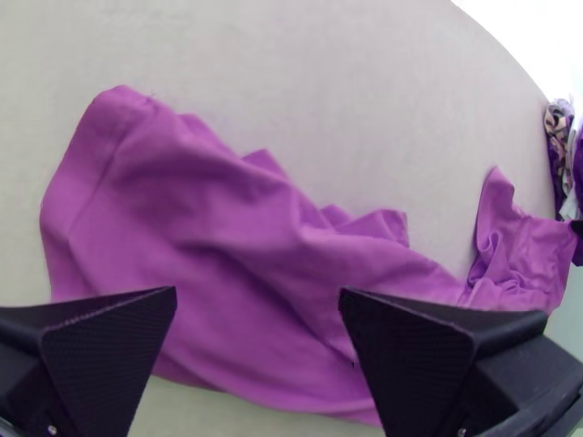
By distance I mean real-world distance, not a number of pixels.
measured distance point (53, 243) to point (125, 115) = 74 mm
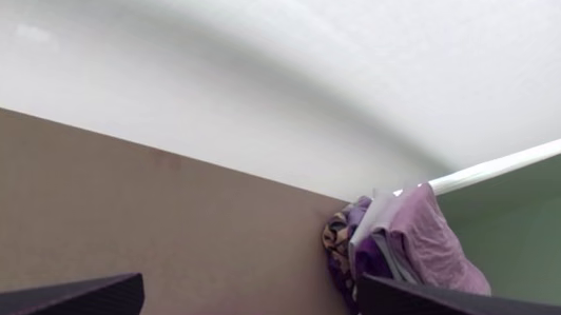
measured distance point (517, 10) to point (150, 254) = 553 mm
